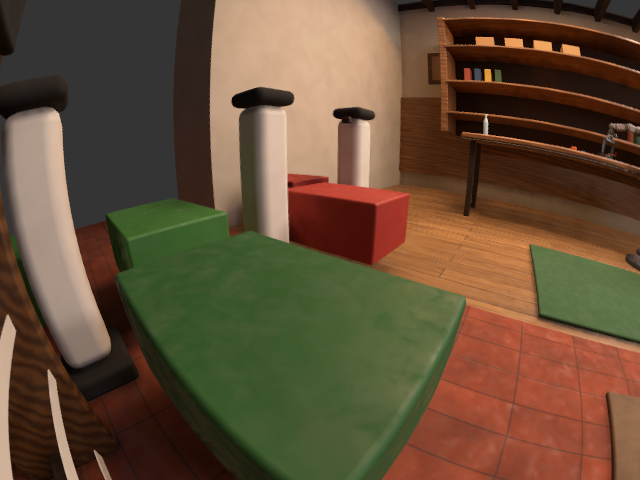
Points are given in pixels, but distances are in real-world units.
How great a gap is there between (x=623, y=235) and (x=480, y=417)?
13.861ft

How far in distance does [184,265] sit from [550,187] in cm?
460.5

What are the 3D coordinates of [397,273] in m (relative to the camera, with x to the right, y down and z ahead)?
(0.410, 0.177, 1.382)

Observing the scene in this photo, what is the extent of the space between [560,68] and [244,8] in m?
4.070

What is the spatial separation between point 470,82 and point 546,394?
3573 mm

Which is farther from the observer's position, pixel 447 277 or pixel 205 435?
pixel 447 277

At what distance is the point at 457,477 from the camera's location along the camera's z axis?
379mm

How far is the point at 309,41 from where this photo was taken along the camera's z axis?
91.20 inches

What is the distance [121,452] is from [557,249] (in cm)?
283.6

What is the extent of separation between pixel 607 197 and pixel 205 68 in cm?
530.1

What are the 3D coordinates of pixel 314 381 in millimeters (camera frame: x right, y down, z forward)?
(-5, 141, 244)

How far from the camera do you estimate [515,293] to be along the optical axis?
1.114m

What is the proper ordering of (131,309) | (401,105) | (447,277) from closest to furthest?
(131,309), (447,277), (401,105)

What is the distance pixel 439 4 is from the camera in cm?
309.1

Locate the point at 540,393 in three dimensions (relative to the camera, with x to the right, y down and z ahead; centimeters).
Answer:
(67.9, 47.2, 53.8)

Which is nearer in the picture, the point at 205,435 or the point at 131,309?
the point at 205,435

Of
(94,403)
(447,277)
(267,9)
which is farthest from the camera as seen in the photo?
(267,9)

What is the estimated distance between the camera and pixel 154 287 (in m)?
0.406

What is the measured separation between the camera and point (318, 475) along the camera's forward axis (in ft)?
0.484

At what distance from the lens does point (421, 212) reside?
2.694 metres

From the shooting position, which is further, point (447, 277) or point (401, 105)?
point (401, 105)

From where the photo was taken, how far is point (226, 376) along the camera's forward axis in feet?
0.798

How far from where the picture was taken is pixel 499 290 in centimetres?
115.6
